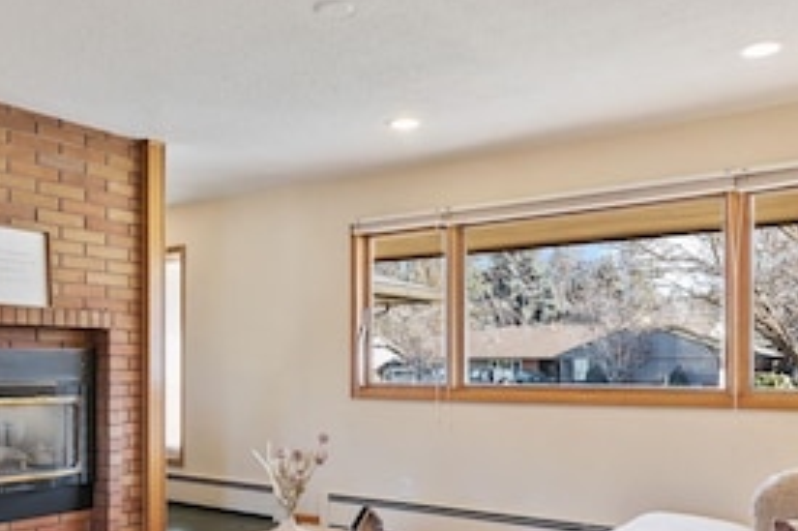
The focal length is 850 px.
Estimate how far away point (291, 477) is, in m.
2.914
